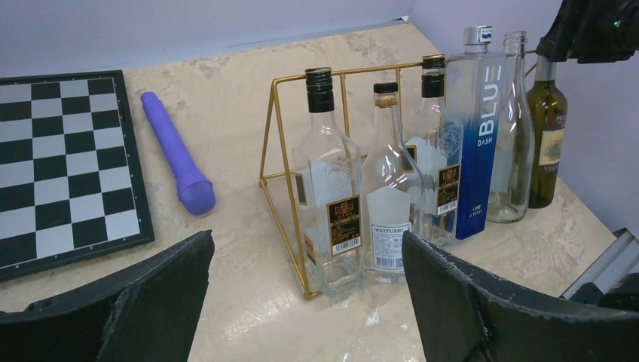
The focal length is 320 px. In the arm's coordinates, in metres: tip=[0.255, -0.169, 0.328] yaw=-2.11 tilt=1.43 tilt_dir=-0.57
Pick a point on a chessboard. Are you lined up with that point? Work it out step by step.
Chessboard: at (74, 204)
Where the gripper would land if lowered vertically: (258, 338)
Offset right in the image ≈ -0.250 m
Offset up in the image ≈ 0.144 m
Image right, in the arm's axes = (cos(yaw), sin(yaw)) = (cos(-2.11), sin(-2.11)) = (-0.513, -0.858)
Image up, in the arm's axes = (-sin(yaw), cos(yaw)) = (0.858, -0.513)
Move = offset right × image right + offset up × image up = -0.250 × (-0.513, -0.858) + 0.144 × (0.858, -0.513) = (0.252, 0.141) m
New position = tip + move = (0.255, -0.169) + (0.252, 0.141) = (0.507, -0.028) m
Length of the move = √(0.252² + 0.141²) = 0.289 m
Lined up (within 0.02 m)? 0.289 ≥ 0.02, so no
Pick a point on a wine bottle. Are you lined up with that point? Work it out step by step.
Wine bottle: at (327, 156)
Where the gripper would land if lowered vertically: (258, 338)
Offset right in the image ≈ 0.045 m
Offset up in the image ≈ 0.159 m
Image right, in the arm's axes = (cos(yaw), sin(yaw)) = (cos(-2.11), sin(-2.11)) = (-0.513, -0.858)
Image up, in the arm's axes = (-sin(yaw), cos(yaw)) = (0.858, -0.513)
Move = offset right × image right + offset up × image up = 0.045 × (-0.513, -0.858) + 0.159 × (0.858, -0.513) = (0.113, -0.120) m
New position = tip + move = (0.255, -0.169) + (0.113, -0.120) = (0.368, -0.289) m
Length of the move = √(0.113² + (-0.120)²) = 0.165 m
Lined up (within 0.02 m)? 0.165 ≥ 0.02, so no
